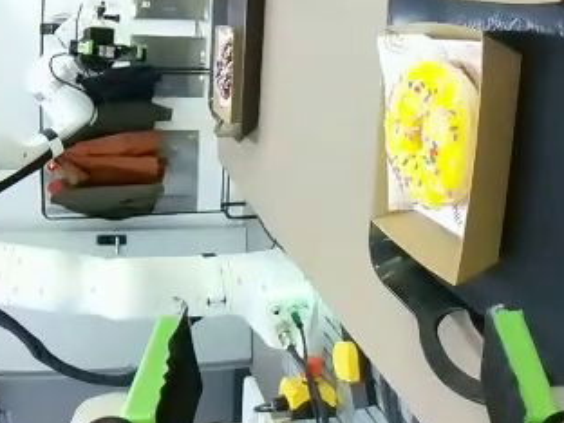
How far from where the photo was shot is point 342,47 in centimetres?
62.9

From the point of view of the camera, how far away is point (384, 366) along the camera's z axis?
1.854 ft

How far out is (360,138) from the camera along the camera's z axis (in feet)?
1.950

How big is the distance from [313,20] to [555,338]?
1.573 ft

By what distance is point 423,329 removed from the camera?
42.4 centimetres

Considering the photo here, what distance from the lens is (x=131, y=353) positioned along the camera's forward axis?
459.5 centimetres

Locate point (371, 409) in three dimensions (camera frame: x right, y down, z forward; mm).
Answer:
(129, 295, 939)

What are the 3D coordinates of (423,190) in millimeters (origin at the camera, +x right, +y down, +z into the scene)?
(90, -13, 410)

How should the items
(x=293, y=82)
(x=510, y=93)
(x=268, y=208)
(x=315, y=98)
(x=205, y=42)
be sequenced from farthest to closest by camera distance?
1. (x=205, y=42)
2. (x=268, y=208)
3. (x=293, y=82)
4. (x=315, y=98)
5. (x=510, y=93)

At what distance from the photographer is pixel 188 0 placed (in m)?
4.284

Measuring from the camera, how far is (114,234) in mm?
4505

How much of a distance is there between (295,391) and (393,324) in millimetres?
586

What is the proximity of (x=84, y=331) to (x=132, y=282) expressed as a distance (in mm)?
3643

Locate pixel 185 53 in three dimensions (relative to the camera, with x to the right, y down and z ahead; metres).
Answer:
(-0.669, -1.071, 4.359)

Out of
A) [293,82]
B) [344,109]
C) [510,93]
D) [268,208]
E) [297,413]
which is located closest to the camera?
[510,93]

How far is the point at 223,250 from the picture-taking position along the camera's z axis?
4.758 m

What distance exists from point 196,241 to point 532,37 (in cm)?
442.9

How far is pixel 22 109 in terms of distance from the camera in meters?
4.127

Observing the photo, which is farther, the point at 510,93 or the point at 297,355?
the point at 297,355

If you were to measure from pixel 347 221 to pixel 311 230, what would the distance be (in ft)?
0.365

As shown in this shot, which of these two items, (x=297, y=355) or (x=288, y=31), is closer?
(x=288, y=31)

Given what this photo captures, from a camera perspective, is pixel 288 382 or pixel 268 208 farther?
pixel 288 382

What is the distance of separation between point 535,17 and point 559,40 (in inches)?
0.97
